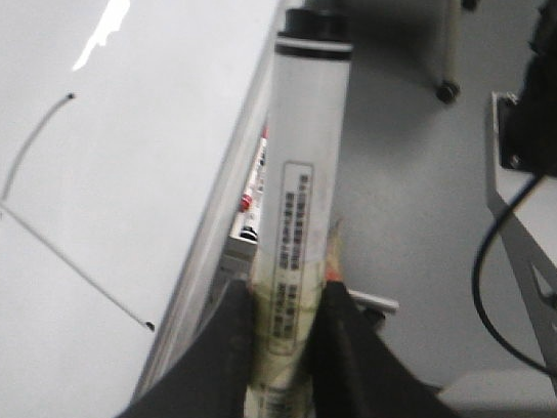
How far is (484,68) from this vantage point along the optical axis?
1.60 m

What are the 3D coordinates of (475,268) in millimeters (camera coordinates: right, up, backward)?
(159, -48, -411)

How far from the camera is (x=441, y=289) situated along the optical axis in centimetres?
122.3

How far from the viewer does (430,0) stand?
1752 mm

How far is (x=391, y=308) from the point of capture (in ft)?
3.66

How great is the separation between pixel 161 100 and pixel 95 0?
0.196ft

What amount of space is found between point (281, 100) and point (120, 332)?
0.17 metres

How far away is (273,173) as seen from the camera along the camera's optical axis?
0.10m

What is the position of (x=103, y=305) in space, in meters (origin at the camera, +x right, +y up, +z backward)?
(-0.077, -0.042, -0.229)

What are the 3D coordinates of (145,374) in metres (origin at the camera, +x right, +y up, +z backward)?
(-0.059, -0.074, -0.235)

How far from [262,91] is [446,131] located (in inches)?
49.26

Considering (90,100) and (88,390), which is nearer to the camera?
(88,390)

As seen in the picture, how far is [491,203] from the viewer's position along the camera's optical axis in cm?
43.1

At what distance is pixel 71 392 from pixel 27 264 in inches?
2.15

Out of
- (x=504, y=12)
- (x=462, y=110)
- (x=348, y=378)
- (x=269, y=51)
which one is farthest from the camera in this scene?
(x=504, y=12)

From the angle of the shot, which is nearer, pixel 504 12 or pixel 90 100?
pixel 90 100

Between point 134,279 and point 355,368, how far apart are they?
0.18 metres

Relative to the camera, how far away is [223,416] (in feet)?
0.22

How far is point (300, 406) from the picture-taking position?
0.11 m

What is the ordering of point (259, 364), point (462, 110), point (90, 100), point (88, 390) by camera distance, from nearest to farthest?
point (259, 364) → point (88, 390) → point (90, 100) → point (462, 110)

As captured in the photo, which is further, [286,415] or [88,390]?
[88,390]

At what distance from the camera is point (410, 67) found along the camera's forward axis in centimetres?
158.8
